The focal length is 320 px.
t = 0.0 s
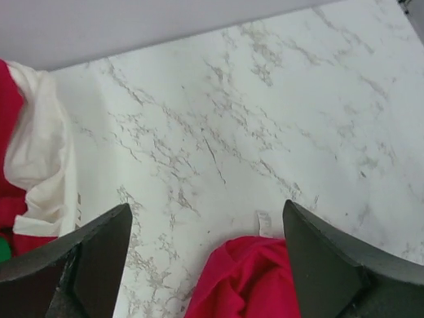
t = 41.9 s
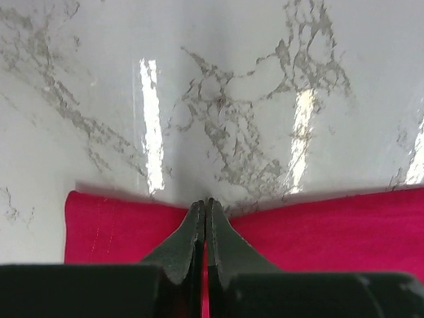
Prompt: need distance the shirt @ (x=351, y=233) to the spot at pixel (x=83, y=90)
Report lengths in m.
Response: 0.137 metres

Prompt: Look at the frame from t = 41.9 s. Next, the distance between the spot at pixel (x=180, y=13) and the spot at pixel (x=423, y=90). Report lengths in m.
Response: 0.100 metres

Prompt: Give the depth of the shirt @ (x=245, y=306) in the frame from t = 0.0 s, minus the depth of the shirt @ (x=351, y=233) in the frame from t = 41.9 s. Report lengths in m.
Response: 0.274 metres

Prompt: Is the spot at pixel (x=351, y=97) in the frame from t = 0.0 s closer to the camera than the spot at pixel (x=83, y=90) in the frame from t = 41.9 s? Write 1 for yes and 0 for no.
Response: 0

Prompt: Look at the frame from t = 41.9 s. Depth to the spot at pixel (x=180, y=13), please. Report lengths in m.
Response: 0.119 metres

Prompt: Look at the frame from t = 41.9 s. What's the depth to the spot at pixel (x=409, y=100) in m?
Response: 0.130 metres

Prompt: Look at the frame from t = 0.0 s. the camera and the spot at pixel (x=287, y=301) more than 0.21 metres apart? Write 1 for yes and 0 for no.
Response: 1

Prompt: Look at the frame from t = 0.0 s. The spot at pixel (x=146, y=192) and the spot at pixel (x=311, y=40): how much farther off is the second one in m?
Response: 0.140 metres

